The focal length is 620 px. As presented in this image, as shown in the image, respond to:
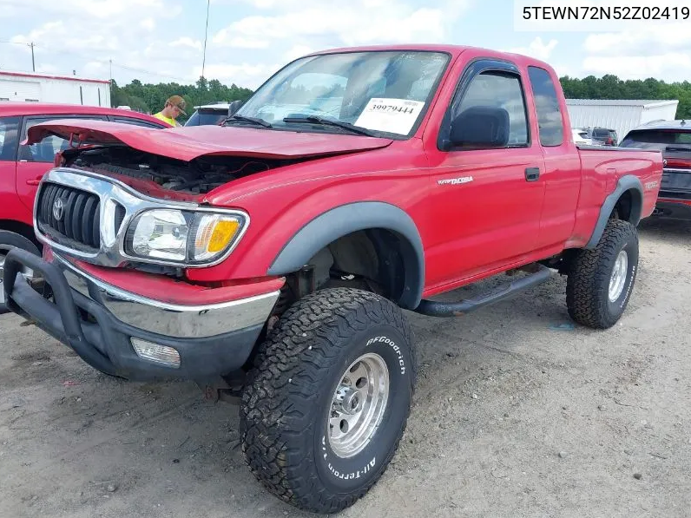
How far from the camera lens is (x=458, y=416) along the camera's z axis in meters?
3.61

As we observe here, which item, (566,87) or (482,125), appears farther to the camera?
(566,87)

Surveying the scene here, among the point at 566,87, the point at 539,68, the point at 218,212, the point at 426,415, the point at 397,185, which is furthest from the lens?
the point at 566,87

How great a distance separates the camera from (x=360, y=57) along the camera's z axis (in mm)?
3749

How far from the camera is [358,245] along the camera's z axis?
3201mm

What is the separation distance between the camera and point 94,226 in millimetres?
2507

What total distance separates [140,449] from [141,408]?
433mm

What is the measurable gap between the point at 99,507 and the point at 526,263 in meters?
2.99

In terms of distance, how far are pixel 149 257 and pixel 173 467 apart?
1.27 meters

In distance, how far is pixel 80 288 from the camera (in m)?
2.53

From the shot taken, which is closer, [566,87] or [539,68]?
[539,68]

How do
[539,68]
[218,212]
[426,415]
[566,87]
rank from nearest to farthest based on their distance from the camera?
[218,212] < [426,415] < [539,68] < [566,87]

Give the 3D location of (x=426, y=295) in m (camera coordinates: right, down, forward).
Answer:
(0.45, 0.20, 3.41)

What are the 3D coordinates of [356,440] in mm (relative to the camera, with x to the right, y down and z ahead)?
(51, 845, 2881)

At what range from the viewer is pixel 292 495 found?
2.49 metres

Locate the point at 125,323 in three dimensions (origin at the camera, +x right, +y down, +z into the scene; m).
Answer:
(-0.82, 0.24, 2.33)

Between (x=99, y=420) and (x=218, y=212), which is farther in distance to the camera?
(x=99, y=420)

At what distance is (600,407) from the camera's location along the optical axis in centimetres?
379

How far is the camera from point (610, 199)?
4880mm

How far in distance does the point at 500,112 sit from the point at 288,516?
217 cm

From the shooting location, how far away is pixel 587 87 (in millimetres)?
69623

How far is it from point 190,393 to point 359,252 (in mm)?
1432

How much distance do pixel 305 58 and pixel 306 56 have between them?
29 millimetres
